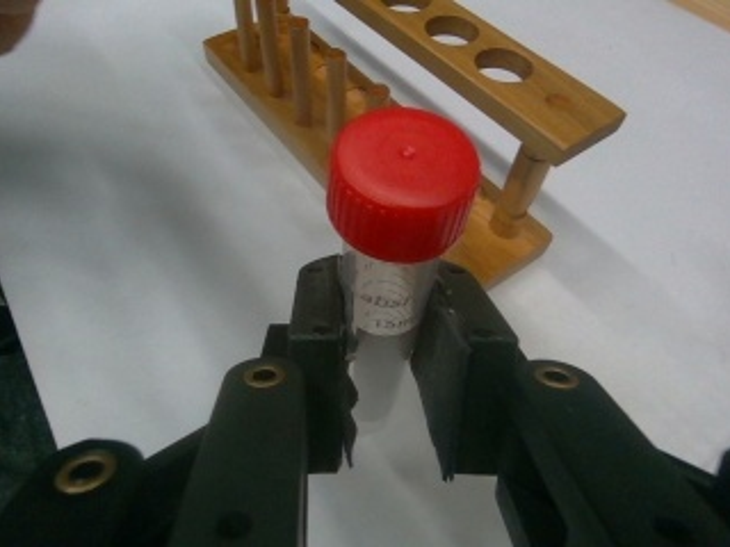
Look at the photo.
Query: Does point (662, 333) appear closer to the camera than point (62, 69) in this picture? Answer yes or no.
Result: yes
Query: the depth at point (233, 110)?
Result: 12.0 inches
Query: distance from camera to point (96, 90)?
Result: 12.2 inches
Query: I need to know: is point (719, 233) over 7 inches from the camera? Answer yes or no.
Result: yes
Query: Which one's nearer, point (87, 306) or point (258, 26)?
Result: point (87, 306)
